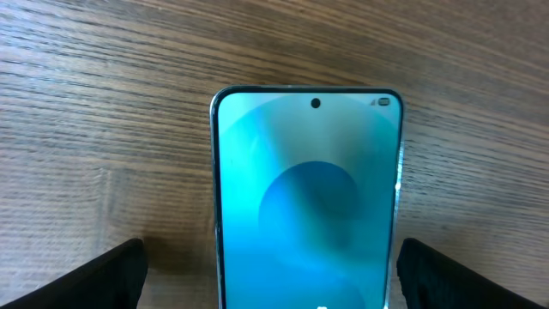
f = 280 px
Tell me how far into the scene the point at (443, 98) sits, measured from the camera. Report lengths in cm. approx. 11.7 centimetres
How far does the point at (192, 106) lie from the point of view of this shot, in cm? approx. 9.5 centimetres
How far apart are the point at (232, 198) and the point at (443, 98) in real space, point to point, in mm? approx. 97 millimetres
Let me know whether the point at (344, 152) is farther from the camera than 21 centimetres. no
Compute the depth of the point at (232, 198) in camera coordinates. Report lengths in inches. approx. 3.6 inches
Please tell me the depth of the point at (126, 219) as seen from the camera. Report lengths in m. approx. 0.097 metres
